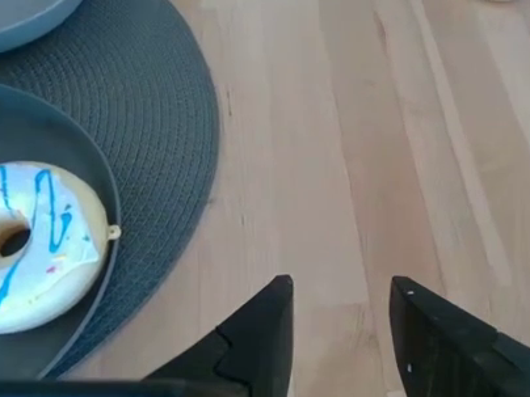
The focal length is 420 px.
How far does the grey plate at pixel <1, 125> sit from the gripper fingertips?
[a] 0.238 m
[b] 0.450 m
a
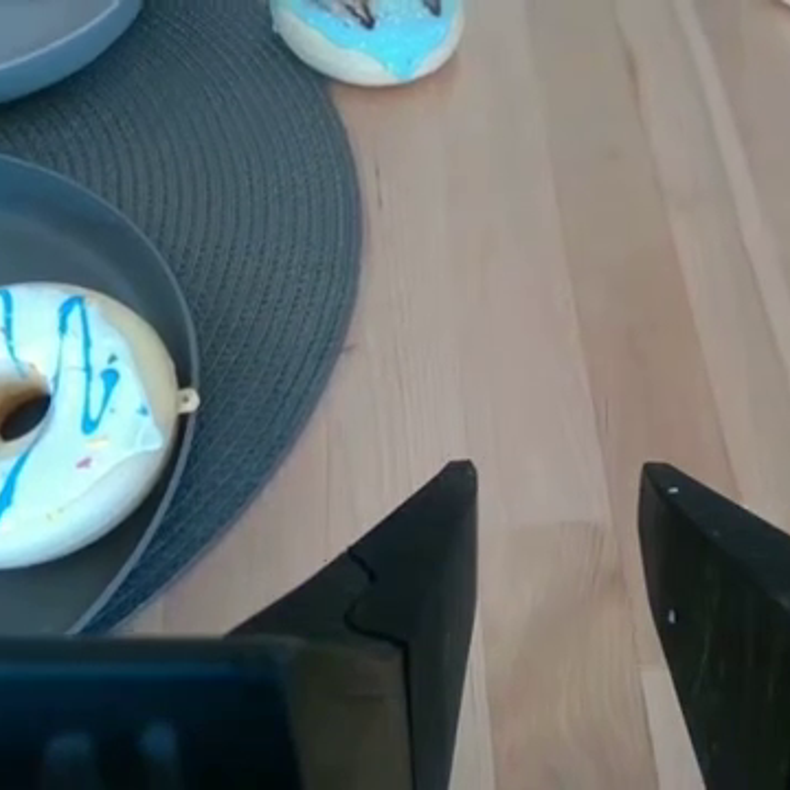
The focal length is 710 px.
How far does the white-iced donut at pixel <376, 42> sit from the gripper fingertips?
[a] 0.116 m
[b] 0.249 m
b
